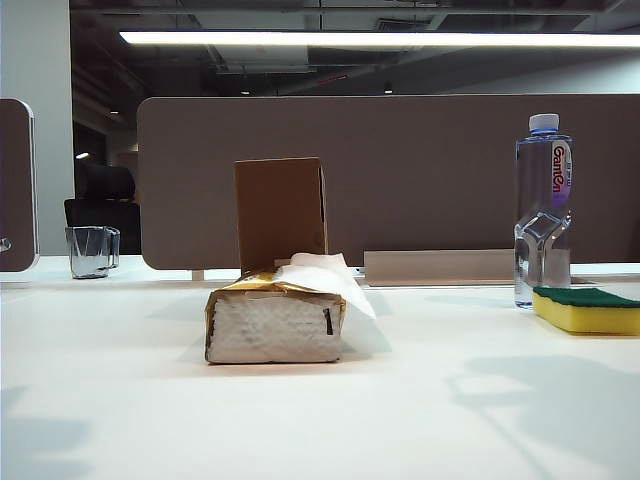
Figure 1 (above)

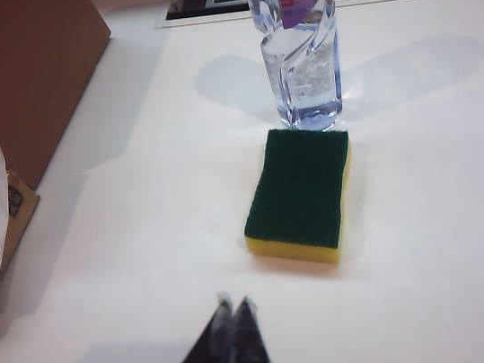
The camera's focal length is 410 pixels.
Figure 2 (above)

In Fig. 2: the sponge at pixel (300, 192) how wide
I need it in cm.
6.7 centimetres
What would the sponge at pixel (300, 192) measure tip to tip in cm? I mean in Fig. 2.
10.4 centimetres
